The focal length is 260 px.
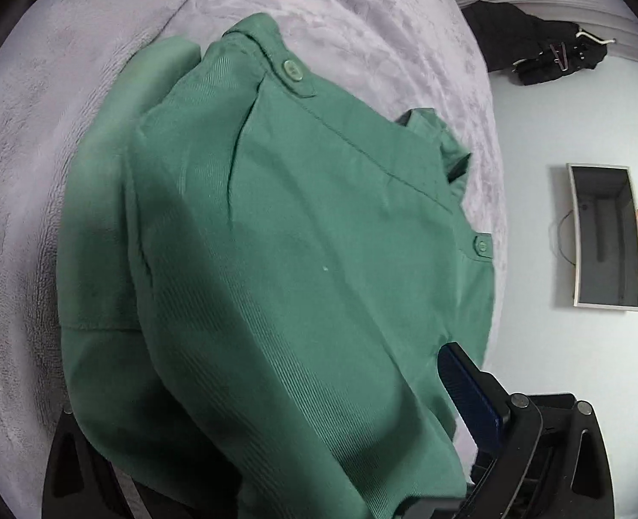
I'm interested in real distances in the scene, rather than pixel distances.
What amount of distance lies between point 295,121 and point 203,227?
0.251 ft

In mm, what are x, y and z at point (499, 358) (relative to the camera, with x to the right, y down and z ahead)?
(949, 518, 1085)

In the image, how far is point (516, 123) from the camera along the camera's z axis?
1185mm

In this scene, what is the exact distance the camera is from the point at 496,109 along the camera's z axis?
129.8 centimetres

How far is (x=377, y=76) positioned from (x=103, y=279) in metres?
0.242

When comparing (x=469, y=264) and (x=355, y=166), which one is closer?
(x=355, y=166)

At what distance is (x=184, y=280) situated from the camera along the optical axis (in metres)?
0.071

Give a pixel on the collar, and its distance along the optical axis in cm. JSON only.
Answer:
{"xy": [436, 133], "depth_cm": 23.6}

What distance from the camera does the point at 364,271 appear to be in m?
0.160

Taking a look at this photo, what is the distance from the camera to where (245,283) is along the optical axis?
99 mm

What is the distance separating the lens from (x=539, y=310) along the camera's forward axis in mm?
975

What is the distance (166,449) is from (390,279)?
0.168 metres

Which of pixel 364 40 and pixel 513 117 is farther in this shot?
pixel 513 117

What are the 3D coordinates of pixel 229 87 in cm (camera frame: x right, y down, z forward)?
(-4.1, -7.8, 9.6)

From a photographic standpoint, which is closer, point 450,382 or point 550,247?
point 450,382

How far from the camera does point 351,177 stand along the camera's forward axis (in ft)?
0.516

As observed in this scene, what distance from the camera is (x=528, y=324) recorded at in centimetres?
100.4

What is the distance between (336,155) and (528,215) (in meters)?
1.496
